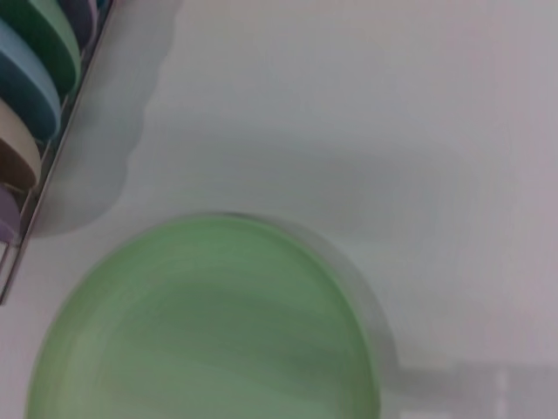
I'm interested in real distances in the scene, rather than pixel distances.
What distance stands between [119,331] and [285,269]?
0.108m

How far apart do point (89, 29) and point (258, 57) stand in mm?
123

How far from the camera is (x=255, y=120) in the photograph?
0.336m

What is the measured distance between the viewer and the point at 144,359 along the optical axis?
0.307 meters

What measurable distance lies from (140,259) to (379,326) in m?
0.151

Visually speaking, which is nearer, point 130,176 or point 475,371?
point 475,371

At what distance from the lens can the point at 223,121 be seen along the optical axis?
0.343m

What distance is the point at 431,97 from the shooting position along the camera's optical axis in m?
0.306

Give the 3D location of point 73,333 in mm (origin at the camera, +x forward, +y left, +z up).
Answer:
(325, 129, -75)

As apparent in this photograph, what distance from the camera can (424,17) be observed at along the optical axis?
0.325m

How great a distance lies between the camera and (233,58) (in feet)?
1.175

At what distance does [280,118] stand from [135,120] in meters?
0.106

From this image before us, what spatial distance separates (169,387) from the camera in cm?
29.8

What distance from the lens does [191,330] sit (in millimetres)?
304

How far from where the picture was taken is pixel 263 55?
0.351 m

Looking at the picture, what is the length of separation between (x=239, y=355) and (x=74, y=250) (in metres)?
0.135

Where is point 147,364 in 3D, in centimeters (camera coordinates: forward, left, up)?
(30.6, 7.9, -8.8)

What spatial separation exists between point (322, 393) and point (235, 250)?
9.3 cm

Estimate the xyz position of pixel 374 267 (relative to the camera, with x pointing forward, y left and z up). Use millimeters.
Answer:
(284, -48, -31)
